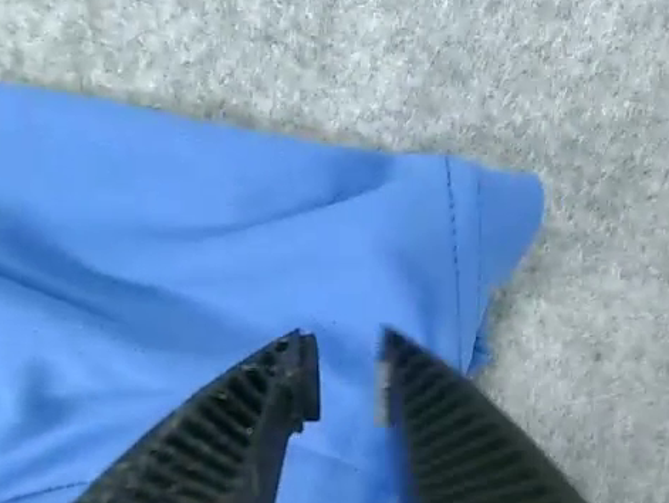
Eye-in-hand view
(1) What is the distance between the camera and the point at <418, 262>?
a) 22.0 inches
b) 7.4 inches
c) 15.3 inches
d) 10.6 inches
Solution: b)
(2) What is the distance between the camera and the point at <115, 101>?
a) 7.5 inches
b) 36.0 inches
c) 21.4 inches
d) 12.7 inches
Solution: a)
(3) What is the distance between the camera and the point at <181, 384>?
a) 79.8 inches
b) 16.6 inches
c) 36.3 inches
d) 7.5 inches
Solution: d)
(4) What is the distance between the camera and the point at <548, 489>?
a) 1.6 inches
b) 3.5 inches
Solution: b)
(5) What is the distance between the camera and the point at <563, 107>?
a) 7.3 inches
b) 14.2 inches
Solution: a)
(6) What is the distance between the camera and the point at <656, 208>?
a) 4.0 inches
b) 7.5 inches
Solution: b)
